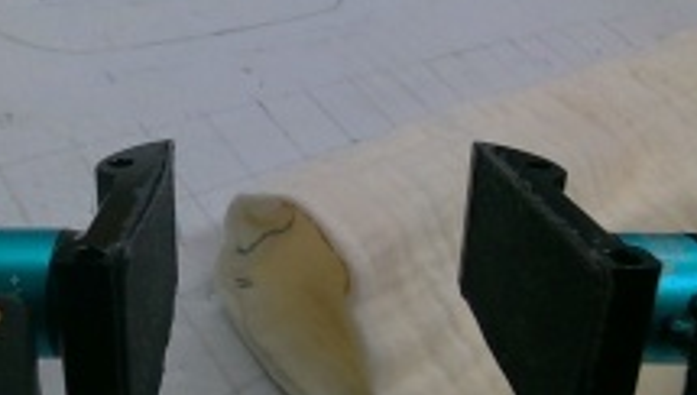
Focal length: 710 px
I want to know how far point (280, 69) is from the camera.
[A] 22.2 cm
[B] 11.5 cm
A
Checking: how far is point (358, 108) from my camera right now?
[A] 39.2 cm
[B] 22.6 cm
B
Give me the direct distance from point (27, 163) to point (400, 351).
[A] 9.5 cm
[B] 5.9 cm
A
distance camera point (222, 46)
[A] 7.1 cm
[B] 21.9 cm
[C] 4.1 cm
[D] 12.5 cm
B
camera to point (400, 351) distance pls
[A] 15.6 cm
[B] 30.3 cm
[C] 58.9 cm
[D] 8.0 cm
A
